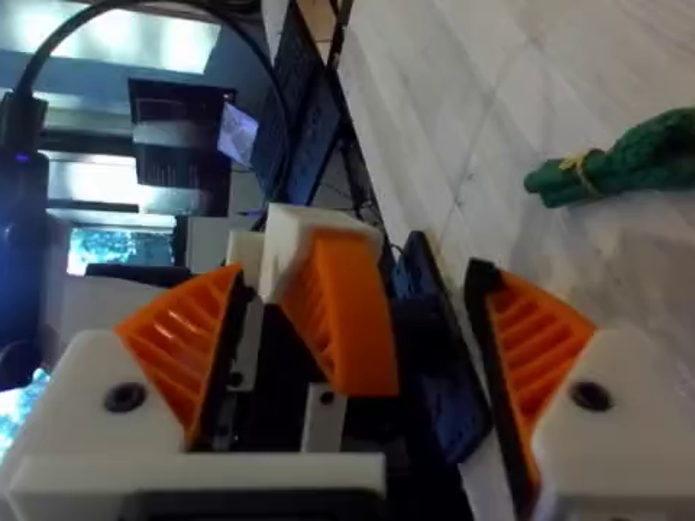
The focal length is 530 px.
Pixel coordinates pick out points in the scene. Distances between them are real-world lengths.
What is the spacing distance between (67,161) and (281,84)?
2.879m

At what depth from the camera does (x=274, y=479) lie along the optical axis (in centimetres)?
11.5

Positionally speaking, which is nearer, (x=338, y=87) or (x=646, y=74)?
(x=646, y=74)

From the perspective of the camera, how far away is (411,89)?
0.544 metres

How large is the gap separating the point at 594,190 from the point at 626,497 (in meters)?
0.213

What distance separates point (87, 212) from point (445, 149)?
144.29 inches

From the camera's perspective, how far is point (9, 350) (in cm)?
26.5

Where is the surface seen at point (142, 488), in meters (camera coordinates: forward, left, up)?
(0.120, 0.046, -0.052)

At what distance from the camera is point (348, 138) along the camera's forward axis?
92.0 centimetres

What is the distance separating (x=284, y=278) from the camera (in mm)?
192

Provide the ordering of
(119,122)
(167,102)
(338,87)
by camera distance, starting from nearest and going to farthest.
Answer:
(338,87), (167,102), (119,122)

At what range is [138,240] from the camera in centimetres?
378.3

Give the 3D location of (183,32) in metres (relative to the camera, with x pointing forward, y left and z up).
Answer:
(2.884, 0.902, 1.254)

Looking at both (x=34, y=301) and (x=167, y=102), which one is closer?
(x=34, y=301)

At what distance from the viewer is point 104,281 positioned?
10.71 inches

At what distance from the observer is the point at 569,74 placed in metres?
0.312

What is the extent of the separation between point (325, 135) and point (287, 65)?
19.5 centimetres

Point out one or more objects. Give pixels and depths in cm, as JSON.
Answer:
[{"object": "vegetable", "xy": [629, 159], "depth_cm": 23.2}]
